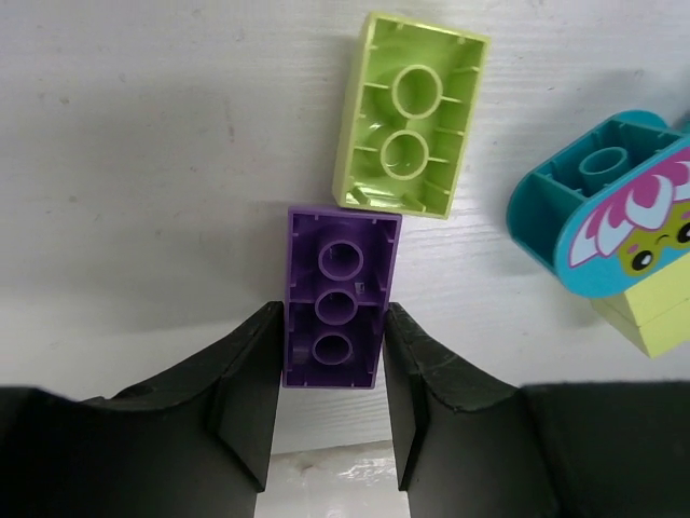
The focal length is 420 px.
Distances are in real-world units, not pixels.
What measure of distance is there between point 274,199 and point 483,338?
0.104 meters

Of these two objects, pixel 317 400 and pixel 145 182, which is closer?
pixel 145 182

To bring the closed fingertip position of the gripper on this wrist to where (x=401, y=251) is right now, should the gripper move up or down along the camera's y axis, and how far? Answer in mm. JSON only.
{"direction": "up", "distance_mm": 21}

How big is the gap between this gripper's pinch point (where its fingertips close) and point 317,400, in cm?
5.2

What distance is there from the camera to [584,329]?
0.183 meters

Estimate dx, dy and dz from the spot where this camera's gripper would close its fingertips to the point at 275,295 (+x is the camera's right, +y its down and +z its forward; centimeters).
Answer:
(-2.0, -0.5, 0.3)

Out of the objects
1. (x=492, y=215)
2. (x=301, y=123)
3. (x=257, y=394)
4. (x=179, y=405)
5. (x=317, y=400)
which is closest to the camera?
(x=179, y=405)

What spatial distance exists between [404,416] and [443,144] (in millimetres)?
72

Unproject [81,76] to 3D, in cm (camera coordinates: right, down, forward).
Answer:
(-7.2, -5.1, 11.2)

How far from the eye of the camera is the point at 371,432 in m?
0.194

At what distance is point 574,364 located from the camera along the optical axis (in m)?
0.192

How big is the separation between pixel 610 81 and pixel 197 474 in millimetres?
157

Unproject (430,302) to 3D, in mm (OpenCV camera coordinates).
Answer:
(32, 15, 164)

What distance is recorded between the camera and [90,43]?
109 mm

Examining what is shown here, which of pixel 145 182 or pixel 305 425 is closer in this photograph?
pixel 145 182

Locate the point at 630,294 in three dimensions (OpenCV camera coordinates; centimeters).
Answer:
(9.2, 0.9, 13.6)

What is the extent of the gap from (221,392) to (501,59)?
4.73 inches

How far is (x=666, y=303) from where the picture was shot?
141 mm

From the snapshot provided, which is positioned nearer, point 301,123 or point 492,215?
point 301,123

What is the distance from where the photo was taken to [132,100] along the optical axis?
11.7cm

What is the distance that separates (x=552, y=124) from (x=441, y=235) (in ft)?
0.167

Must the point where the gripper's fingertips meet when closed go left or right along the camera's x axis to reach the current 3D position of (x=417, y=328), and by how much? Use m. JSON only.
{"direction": "right", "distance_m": 0.025}

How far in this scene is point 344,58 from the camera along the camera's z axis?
0.392 ft

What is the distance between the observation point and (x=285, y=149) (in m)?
0.129

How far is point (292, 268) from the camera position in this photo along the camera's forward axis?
0.131m

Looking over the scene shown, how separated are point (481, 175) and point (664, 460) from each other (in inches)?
4.84

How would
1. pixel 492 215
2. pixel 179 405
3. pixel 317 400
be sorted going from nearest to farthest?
pixel 179 405 < pixel 492 215 < pixel 317 400
